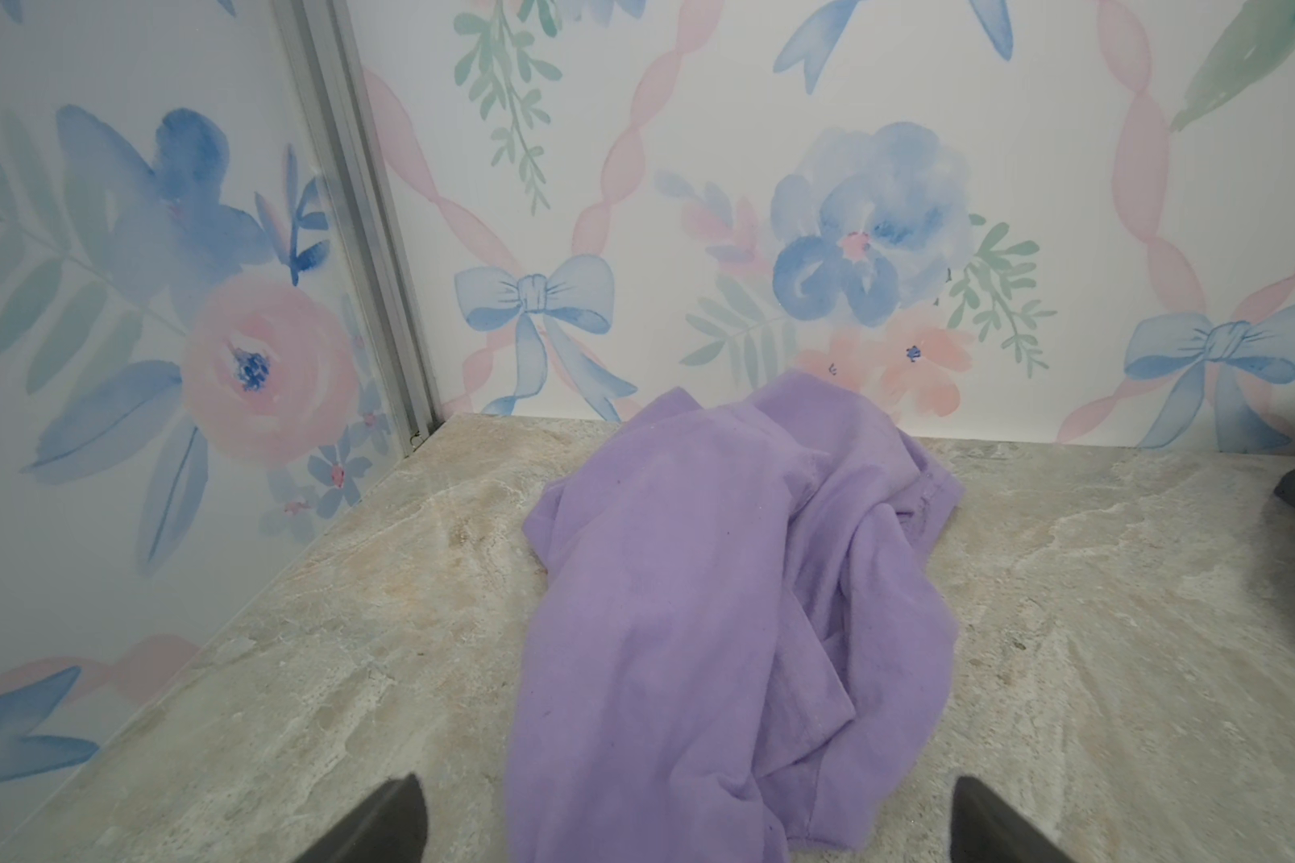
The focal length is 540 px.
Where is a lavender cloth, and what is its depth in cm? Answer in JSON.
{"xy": [734, 690], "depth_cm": 20.8}
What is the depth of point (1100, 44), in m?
0.356
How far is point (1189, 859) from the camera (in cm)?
19.6
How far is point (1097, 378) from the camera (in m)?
0.458
